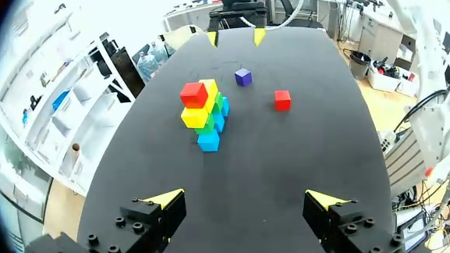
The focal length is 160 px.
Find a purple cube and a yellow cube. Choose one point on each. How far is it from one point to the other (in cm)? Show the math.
Purple cube: at (244, 76), depth ≈ 38.7 cm
Yellow cube: at (195, 117), depth ≈ 24.2 cm
Offset in the image plane ≈ 13.8 cm
Depth offset = 38.7 − 24.2 = 14.5 cm
Distance = √(offset in the image plane² + depth offset²) = √(13.8² + 14.5²) = 20.0 cm
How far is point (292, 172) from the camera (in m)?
0.258
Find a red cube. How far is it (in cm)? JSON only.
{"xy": [193, 93], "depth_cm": 22.8}
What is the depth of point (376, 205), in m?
0.189
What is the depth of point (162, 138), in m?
0.341
